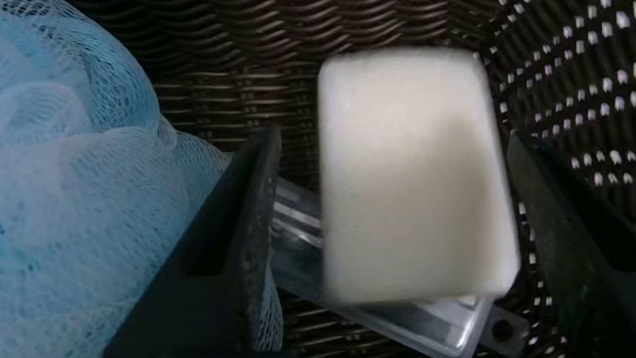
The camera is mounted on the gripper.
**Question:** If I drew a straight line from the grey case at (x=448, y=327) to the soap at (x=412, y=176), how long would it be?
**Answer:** 5.7 centimetres

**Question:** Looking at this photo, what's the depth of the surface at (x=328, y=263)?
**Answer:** 15.2 centimetres

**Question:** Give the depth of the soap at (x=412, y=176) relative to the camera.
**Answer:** 15.0 centimetres

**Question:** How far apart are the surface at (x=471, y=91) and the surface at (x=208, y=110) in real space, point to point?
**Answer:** 10.9 centimetres

